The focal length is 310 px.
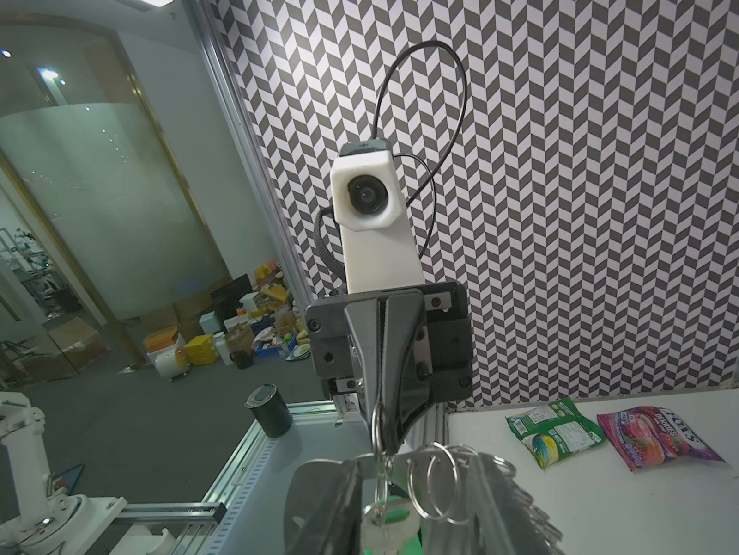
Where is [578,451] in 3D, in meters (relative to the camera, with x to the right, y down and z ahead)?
(0.420, 0.328, 0.574)

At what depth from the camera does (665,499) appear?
18.53 inches

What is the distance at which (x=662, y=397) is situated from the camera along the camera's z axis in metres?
0.634

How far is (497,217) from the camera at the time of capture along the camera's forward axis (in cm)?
58.2

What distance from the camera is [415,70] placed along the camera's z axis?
0.521 m

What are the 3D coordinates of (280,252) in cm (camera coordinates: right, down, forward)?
(-18.7, -4.7, 69.2)

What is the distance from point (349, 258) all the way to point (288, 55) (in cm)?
51.1

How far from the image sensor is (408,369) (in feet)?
0.570

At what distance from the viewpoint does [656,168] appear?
0.501 metres

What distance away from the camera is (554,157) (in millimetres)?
527

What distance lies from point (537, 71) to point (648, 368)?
638mm

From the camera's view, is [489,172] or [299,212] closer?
[489,172]

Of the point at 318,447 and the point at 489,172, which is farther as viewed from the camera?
the point at 318,447

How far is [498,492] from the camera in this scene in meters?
0.071

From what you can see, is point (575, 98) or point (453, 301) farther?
point (575, 98)

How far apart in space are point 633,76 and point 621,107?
0.133 ft

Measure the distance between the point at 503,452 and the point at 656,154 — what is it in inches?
23.69
